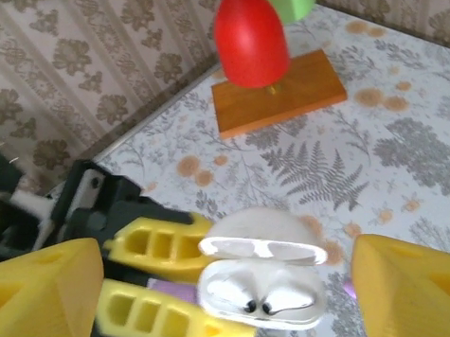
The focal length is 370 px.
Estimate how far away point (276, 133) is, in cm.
59.0
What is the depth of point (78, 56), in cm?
64.7
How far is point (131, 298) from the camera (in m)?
0.151
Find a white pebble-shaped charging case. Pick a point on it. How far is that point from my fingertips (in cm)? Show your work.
Where the fingertips would meet: pixel (227, 255), depth: about 9.3 cm
White pebble-shaped charging case: pixel (267, 251), depth: about 13.9 cm
Forward = object depth - fingertip depth = 13.9 - 9.3 = 4.6 cm
Right of the fingertips: about 1.6 cm
Down from the fingertips: about 1.6 cm
Total distance = sqrt(forward^2 + right^2 + down^2) = sqrt(4.6^2 + 1.6^2 + 1.6^2) = 5.1 cm
